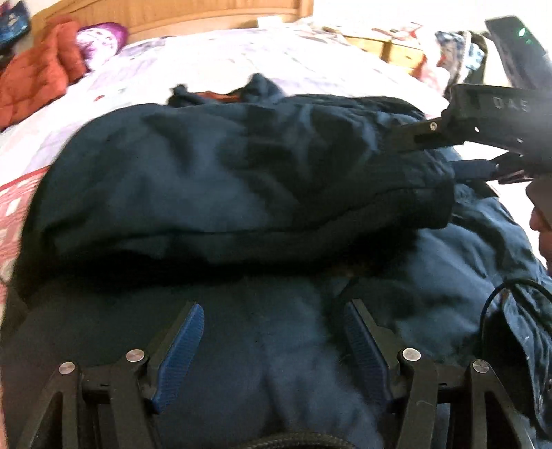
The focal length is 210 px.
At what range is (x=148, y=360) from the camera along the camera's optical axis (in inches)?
2.47

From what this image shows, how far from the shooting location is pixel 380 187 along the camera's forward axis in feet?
0.43

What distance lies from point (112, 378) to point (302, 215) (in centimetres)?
13.7

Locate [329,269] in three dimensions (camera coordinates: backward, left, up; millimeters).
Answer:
(-171, -42, -29)

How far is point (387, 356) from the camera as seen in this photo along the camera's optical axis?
6.5 cm

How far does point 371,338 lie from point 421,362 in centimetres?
2.4

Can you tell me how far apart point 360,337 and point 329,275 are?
8.7 centimetres

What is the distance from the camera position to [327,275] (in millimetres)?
169

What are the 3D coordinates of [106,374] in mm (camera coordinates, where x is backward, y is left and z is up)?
(-48, 58, -48)

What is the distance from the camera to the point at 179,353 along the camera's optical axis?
0.250 feet

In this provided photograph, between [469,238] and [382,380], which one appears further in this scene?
[469,238]

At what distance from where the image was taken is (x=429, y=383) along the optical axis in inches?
1.84

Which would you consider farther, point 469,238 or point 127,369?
point 469,238

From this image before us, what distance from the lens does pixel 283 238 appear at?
148 millimetres

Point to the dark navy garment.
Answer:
[241,172]

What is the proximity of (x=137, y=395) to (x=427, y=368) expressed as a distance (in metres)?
0.09

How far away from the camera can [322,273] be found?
17.0 centimetres
